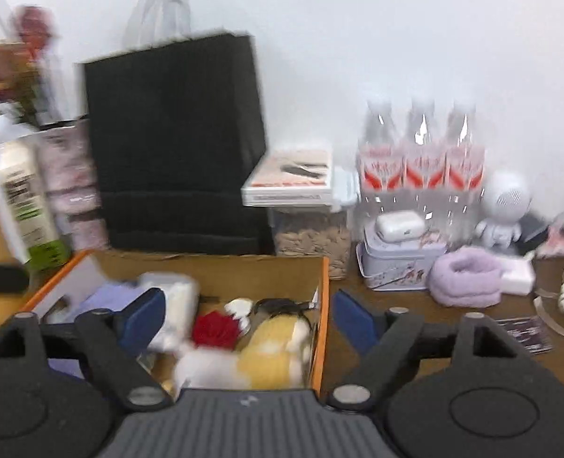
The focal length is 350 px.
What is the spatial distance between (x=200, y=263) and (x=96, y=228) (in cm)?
24.1

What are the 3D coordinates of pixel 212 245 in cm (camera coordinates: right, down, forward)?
(-9.6, 2.3, 47.5)

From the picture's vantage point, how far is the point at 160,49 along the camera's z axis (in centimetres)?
36.8

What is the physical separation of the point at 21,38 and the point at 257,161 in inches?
14.32

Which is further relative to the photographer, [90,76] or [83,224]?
[83,224]

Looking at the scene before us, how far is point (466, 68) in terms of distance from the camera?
1.332ft

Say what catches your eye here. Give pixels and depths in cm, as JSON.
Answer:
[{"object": "lilac towel roll", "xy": [465, 274], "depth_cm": 36.5}, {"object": "tin", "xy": [397, 264], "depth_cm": 41.4}, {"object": "white packet", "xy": [176, 302], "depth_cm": 34.4}, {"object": "black paper bag", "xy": [176, 139], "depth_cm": 41.7}, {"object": "red tuft", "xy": [216, 328], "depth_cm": 34.4}, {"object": "wooden counter", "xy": [388, 300], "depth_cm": 41.8}]

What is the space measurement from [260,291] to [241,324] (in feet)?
0.195

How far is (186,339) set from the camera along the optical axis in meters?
0.338

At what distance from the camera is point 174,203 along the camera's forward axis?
0.461 m

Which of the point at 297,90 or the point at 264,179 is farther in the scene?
the point at 297,90

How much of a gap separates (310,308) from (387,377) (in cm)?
33.7

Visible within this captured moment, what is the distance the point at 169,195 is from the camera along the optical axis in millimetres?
457

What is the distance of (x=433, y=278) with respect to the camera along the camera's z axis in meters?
0.392

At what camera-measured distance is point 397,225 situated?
41.4cm

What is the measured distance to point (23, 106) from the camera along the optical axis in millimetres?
417

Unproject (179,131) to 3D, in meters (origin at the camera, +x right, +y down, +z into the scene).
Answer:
(-0.127, -0.121, 0.411)
